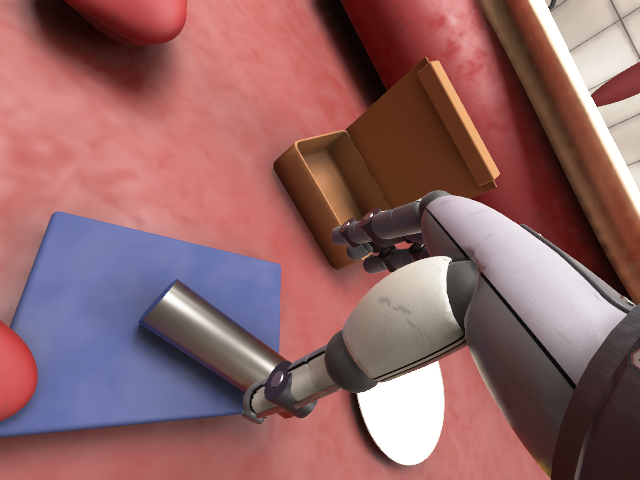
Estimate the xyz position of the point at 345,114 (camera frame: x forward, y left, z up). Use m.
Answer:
(0.554, -0.046, 0.224)

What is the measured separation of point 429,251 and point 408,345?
0.114ft

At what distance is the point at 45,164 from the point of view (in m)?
0.23

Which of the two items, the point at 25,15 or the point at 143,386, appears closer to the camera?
the point at 143,386

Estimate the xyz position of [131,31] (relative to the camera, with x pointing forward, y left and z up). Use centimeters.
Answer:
(25.4, 15.5, 17.1)

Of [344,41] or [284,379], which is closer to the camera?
[284,379]

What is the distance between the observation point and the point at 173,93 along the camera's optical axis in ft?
1.08

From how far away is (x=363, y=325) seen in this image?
0.08 metres

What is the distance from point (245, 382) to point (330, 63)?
0.57 meters

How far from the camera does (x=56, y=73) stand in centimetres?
25.9

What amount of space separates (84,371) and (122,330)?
0.03 m

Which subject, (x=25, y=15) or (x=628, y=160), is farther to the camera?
(x=628, y=160)

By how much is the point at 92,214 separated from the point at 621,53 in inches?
119.21

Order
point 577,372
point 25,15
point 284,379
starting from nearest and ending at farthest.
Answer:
point 577,372, point 284,379, point 25,15

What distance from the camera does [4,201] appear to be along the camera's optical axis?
209 millimetres

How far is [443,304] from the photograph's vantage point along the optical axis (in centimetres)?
7.3

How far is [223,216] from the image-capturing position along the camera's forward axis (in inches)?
12.49

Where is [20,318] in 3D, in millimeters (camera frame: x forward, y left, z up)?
(175, 170, -44)

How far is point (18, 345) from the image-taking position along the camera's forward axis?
0.529 feet

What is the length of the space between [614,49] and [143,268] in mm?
3015

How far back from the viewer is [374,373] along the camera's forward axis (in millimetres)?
84

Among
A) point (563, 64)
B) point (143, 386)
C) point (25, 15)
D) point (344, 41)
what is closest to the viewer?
point (143, 386)

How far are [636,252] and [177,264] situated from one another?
661mm
